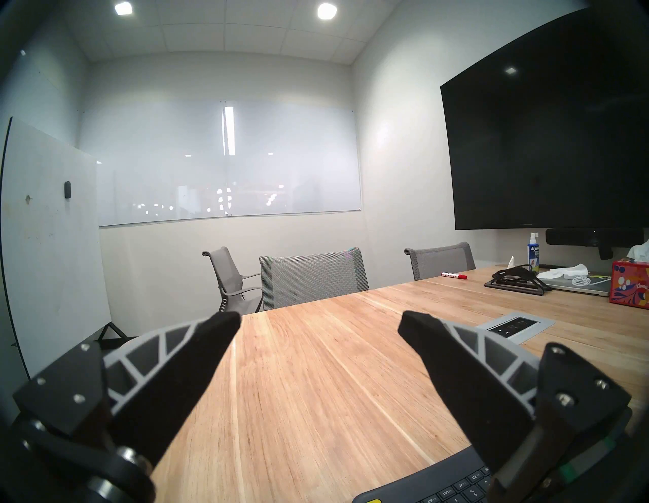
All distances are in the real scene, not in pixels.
How far is the point at (376, 320) located from the point at (382, 230)?
2.019 metres.
Need depth of the point at (314, 219) from the camera.
2.764 metres.
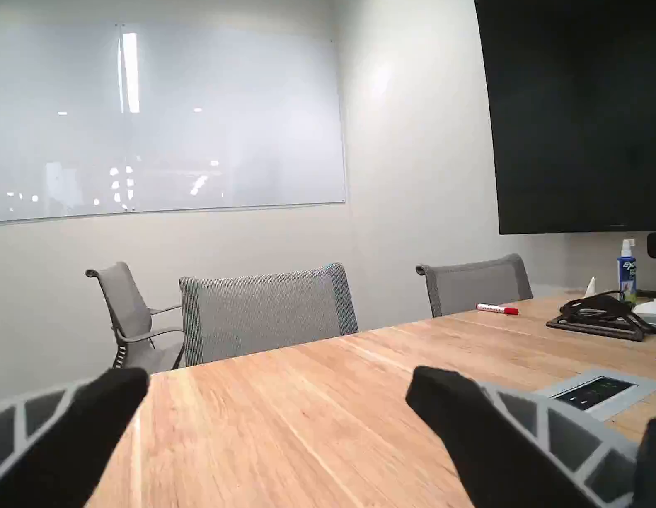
How far is the point at (162, 306) located from the point at (22, 271)?
0.871 metres.
Need depth of the point at (374, 205) from the camera.
2.687 metres.
